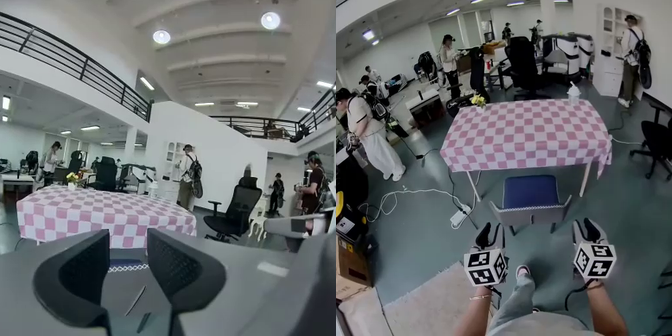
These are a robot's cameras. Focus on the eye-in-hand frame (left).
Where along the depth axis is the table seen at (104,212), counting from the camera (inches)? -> The distance from the camera to the table seen at (104,212) is 26.2 inches.
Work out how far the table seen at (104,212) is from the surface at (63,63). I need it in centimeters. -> The 3D distance between the table seen at (104,212) and the surface at (63,63) comes to 338.3 centimeters.
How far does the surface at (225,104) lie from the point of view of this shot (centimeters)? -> Seen from the camera, the surface at (225,104) lies at a depth of 669.8 centimeters.
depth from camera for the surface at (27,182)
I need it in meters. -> The surface at (27,182) is at a depth of 1.457 meters.
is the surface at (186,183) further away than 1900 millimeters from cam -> yes
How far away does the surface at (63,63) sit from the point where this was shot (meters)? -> Relative to the camera, the surface at (63,63) sits at a depth of 1.778 meters.
